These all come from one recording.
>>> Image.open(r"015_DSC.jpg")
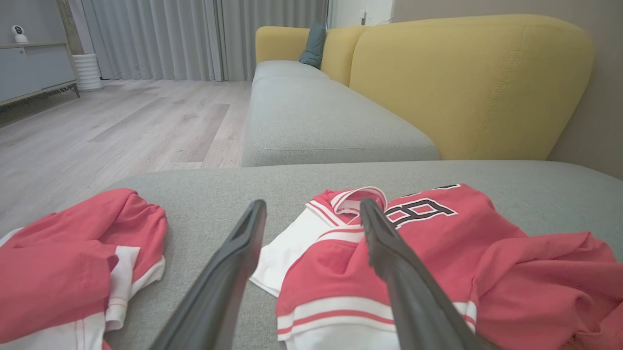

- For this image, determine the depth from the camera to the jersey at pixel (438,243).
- 20.1 cm
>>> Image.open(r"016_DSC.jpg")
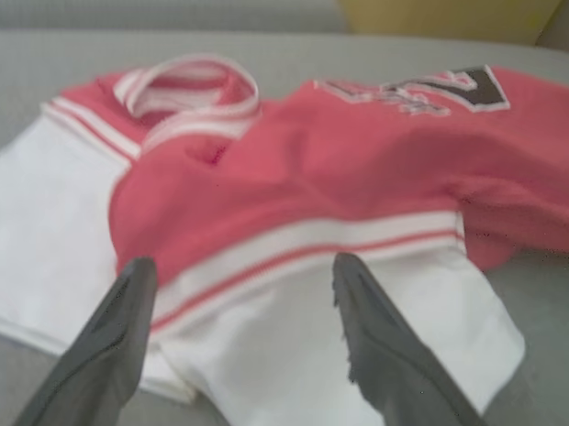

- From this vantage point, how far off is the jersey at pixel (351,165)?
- 18.8 cm
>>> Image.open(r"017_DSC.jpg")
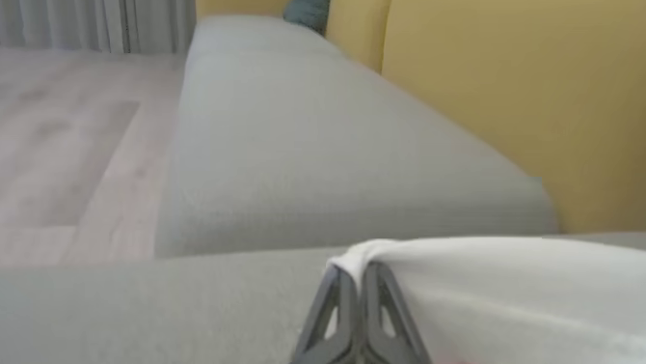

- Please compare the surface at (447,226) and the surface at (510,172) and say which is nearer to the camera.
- the surface at (447,226)
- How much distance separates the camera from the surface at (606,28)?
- 65.9 cm
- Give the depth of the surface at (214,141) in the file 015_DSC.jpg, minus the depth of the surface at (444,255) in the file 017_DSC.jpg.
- 136.8 cm
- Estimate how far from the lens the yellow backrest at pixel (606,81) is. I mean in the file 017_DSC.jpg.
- 64.8 cm
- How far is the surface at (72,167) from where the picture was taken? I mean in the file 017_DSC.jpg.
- 151.9 cm
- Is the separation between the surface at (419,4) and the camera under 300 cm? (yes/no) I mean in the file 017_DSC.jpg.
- yes
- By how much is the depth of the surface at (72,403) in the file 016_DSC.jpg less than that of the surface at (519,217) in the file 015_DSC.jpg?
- 24.8 cm
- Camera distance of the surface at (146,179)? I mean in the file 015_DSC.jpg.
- 38.8 cm
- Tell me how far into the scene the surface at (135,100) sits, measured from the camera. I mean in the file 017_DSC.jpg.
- 231.1 cm
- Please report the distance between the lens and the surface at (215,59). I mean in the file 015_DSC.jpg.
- 317.4 cm
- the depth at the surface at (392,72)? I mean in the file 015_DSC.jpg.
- 102.1 cm
